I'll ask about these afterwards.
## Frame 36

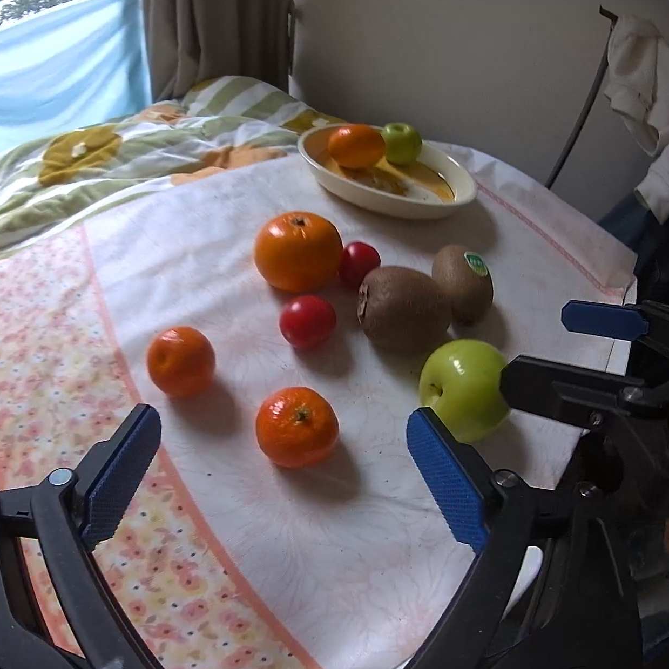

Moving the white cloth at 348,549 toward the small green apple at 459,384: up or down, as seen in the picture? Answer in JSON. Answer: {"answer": "up"}
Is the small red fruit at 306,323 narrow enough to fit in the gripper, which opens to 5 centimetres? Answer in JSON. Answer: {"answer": true}
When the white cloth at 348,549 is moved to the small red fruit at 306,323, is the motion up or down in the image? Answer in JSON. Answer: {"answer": "up"}
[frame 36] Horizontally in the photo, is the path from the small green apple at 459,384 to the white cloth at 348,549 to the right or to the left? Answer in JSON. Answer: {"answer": "left"}
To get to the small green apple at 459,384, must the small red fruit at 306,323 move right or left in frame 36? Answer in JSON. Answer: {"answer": "right"}
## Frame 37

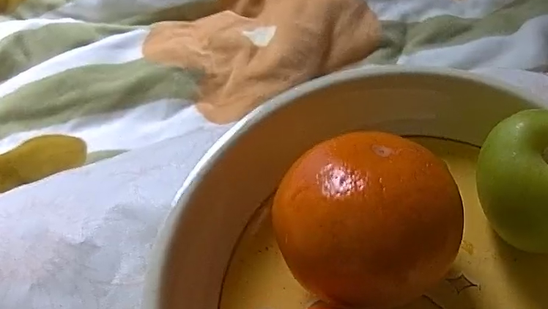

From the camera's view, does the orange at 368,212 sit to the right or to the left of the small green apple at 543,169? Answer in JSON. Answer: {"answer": "left"}
